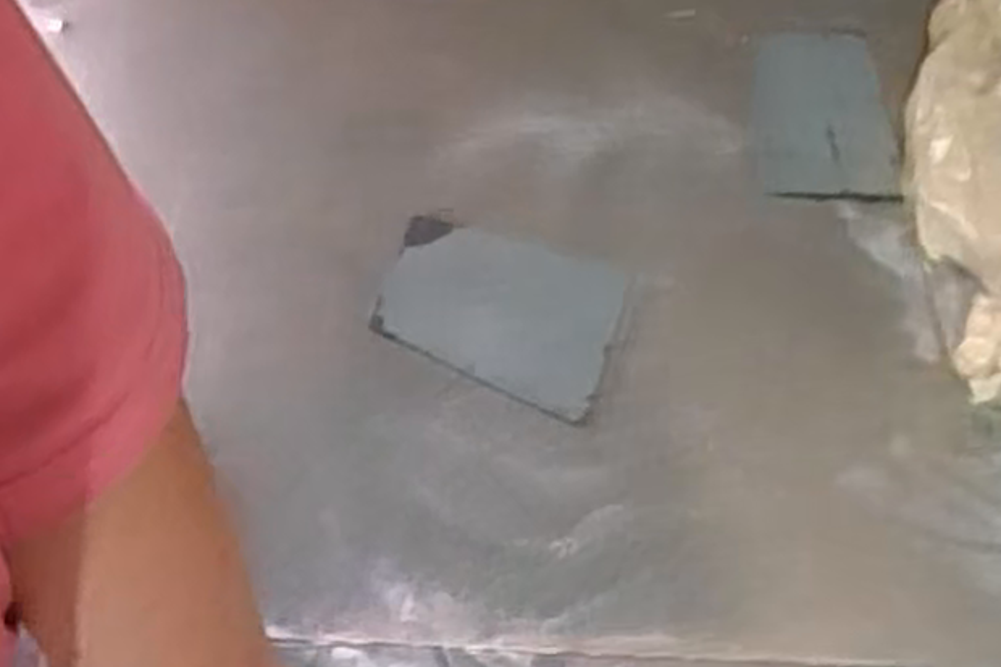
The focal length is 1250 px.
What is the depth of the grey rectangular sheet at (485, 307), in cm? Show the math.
Edges: (389, 265), (611, 362)
Real size ≈ 10.6 cm
Size in pixels = √((611 − 389)² + (362 − 265)²) = 242 px
Distance = focal length × real size / size in pixels = 1250 × 10.6 / 242 = 54.8 cm
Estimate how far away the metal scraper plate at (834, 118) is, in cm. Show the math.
Edges: (828, 33), (827, 201)
Real size ≈ 8.1 cm
Size in pixels = √((828 − 827)² + (201 − 33)²) = 168 px
Distance = focal length × real size / size in pixels = 1250 × 8.1 / 168 = 60.3 cm
